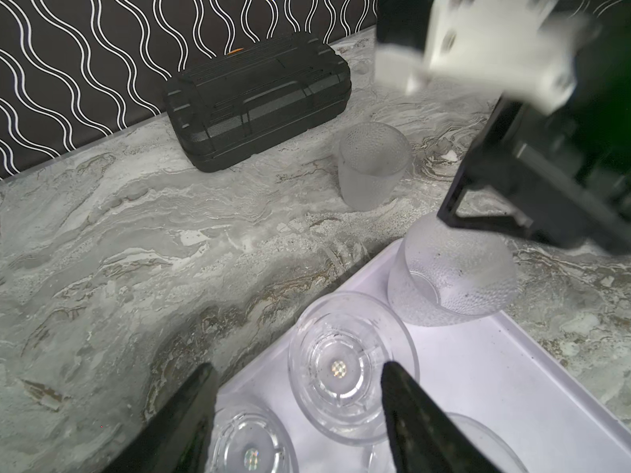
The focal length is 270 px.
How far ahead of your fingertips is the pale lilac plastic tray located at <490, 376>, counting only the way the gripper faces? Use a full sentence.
The along-axis distance from the fingertips to the pale lilac plastic tray located at <490, 376> works out to 9.4cm.
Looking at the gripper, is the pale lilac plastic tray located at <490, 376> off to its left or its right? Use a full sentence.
Measured against the claw, the pale lilac plastic tray located at <490, 376> lies right.
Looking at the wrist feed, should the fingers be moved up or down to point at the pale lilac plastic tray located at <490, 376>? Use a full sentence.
To aim directly at the pale lilac plastic tray located at <490, 376>, the end effector must shift, in its own camera frame, down.
